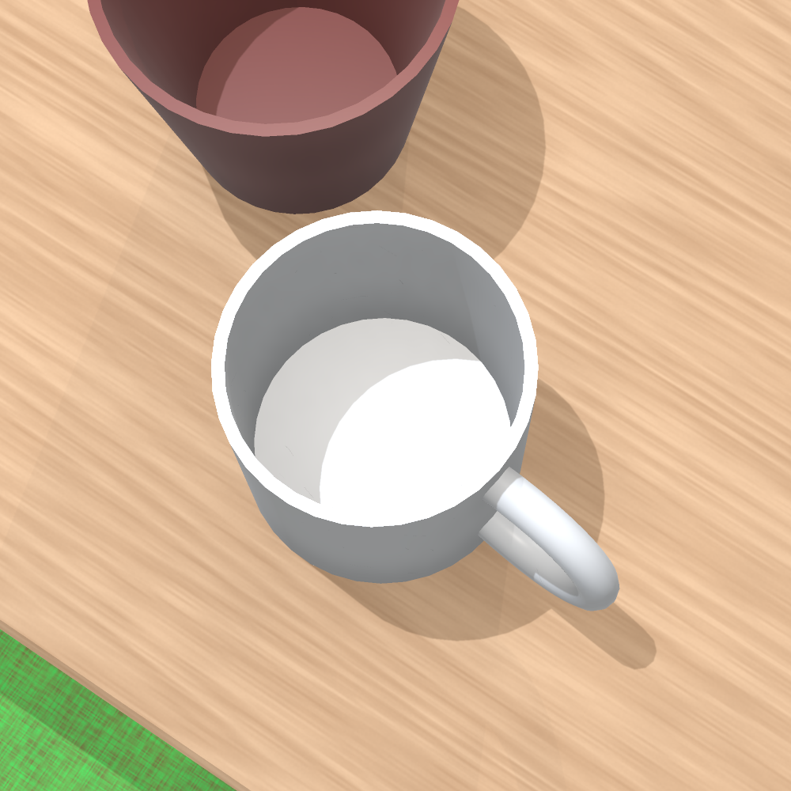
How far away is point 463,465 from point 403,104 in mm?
100

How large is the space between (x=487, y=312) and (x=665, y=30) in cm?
12.1

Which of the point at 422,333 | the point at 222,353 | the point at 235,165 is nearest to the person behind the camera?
the point at 222,353

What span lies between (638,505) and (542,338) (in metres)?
0.052

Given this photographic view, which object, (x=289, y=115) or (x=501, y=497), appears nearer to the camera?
(x=501, y=497)

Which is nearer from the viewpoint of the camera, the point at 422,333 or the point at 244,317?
the point at 244,317

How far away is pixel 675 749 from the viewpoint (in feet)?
1.673

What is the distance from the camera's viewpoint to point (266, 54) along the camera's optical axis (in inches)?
21.80

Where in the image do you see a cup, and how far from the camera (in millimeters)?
[281, 85], 551 millimeters

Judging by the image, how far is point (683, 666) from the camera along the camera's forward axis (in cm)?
51.5

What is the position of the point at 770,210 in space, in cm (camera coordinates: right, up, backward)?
(10.1, 5.0, -54.4)

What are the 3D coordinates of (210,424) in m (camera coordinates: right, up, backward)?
(-0.049, -0.008, -0.533)

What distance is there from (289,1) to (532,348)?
153 millimetres

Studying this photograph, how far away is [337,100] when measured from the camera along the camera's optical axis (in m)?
0.550

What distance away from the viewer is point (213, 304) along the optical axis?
1.775 ft

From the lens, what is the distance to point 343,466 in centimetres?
52.5

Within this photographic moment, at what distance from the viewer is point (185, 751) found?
1.684ft

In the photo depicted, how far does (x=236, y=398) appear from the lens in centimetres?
48.1
